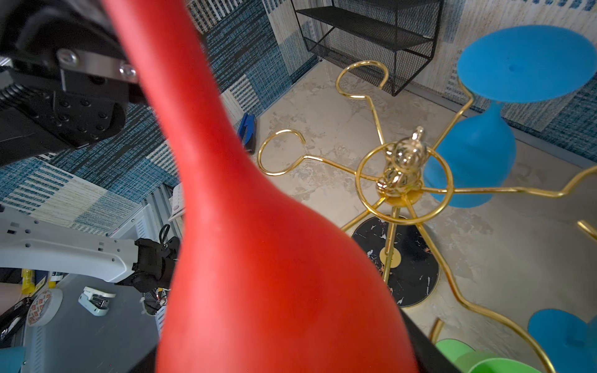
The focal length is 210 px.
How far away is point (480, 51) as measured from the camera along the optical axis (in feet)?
0.567

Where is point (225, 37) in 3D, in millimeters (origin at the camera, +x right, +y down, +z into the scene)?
(-196, -383, 588)

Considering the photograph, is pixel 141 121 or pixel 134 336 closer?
pixel 134 336

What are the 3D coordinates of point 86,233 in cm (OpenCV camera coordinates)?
(-35.6, 7.9, 35.7)

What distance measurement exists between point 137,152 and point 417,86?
81.7 cm

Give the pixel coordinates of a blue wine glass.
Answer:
[478, 154]

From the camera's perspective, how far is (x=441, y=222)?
1.307 feet

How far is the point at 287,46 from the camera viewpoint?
2.321 ft

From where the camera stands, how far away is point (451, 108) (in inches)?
20.10

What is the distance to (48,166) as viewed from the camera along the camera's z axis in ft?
1.713

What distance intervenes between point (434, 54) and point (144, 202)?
36.60 inches

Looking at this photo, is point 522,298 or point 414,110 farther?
point 414,110

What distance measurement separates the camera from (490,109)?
19.7 cm

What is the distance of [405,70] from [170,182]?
0.785m

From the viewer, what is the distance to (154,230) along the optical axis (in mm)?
639

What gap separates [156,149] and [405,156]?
0.725 m

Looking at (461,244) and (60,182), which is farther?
(60,182)

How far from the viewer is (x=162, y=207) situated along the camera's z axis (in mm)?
675
